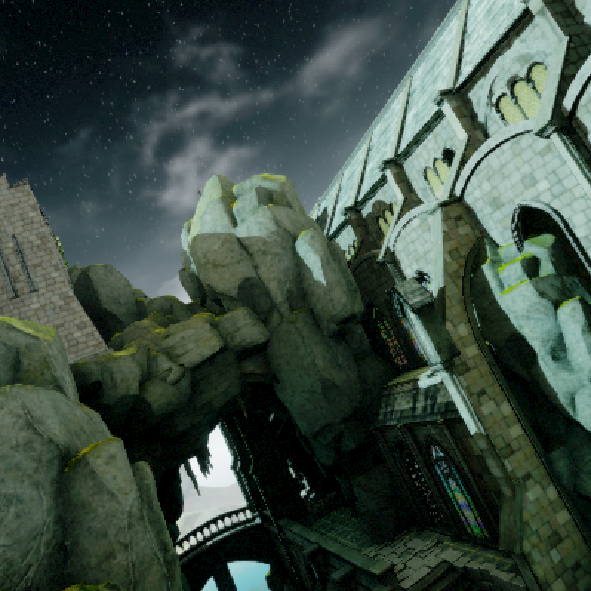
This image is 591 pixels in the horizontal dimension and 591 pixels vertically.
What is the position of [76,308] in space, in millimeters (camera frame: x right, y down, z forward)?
(-12003, 698, 25723)

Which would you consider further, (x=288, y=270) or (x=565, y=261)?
(x=288, y=270)

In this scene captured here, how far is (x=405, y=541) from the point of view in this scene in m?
25.3

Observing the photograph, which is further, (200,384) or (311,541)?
(311,541)

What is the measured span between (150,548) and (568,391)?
15186mm

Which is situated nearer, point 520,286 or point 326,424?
point 520,286

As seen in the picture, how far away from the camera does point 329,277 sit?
26004mm

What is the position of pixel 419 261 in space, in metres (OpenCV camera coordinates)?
(6.38, -1.78, 24.45)

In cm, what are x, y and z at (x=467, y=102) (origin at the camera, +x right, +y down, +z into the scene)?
(826, -930, 2273)

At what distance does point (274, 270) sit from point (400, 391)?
9514mm

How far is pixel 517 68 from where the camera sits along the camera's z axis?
65.3 feet

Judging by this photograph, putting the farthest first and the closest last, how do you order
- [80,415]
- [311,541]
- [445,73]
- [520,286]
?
[311,541], [445,73], [520,286], [80,415]

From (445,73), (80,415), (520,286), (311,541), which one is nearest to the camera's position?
(80,415)

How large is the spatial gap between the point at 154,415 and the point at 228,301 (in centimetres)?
850

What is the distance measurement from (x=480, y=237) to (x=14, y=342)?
18334mm

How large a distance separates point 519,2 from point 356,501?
27.3m

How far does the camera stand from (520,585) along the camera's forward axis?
1730 cm

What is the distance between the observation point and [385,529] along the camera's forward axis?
26.2 m

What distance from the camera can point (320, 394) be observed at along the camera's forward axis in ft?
85.0

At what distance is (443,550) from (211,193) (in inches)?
951

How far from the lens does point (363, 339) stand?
27.5 metres

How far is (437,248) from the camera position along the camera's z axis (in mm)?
20016

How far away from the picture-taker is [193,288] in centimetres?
3898
